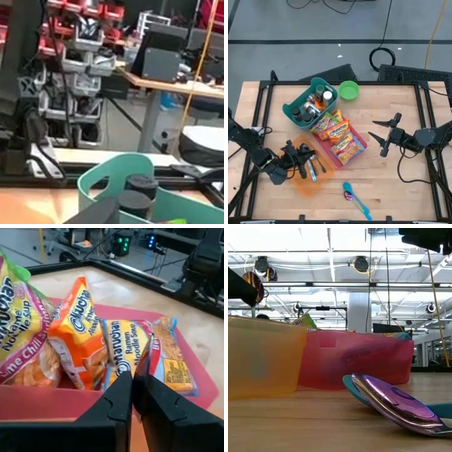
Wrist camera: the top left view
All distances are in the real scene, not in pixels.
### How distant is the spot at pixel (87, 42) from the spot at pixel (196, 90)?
That's roughly 74 cm.

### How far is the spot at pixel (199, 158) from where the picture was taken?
The spot at pixel (199, 158) sits about 188 cm away.

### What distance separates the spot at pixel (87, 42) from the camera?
Depth: 217 cm.

